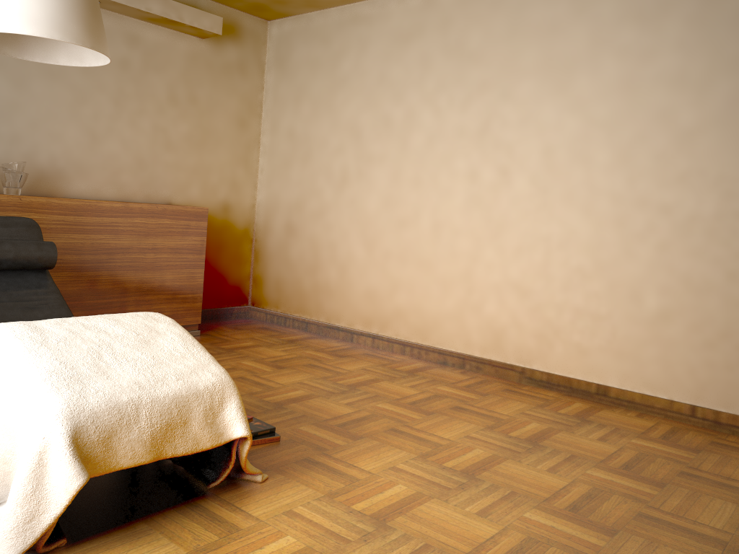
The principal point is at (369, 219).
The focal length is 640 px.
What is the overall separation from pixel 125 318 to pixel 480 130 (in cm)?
251

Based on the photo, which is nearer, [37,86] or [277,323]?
[37,86]

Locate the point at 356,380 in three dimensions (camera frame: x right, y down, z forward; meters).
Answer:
(-0.07, 0.89, 3.54)

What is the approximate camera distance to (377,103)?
4523mm

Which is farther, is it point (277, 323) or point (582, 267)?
point (277, 323)

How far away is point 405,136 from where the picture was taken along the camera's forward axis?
4.35m

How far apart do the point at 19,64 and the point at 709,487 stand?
4.17 meters

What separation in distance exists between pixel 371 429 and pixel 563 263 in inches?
60.1

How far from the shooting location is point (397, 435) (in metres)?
2.70

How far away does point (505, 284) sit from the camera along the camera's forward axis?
382 centimetres

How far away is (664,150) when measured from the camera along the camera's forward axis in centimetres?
328

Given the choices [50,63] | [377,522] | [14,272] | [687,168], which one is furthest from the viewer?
[687,168]

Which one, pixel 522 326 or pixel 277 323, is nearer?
pixel 522 326

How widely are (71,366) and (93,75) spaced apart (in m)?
2.92

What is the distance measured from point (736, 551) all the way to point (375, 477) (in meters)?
1.13

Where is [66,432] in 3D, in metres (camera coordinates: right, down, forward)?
(-0.77, 0.54, 1.63)

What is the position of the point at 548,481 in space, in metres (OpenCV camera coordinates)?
(0.65, 0.95, 2.32)

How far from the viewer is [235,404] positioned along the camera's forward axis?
203cm

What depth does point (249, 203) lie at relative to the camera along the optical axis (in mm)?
5265

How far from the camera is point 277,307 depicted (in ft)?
16.8

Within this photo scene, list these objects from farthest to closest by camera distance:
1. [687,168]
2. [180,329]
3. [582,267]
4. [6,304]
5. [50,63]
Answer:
[582,267], [687,168], [6,304], [50,63], [180,329]

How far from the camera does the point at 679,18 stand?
325 cm

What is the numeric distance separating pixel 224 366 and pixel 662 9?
3068 mm
